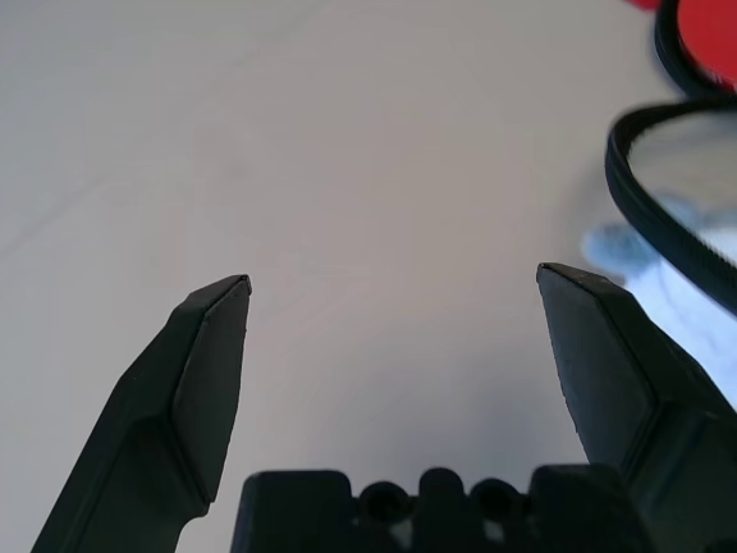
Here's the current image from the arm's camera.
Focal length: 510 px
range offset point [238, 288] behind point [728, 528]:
1.9 in
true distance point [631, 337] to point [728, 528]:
1.2 in
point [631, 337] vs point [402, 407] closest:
point [631, 337]
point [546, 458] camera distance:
7.9 in
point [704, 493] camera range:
2.7 in
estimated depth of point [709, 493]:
2.7 in
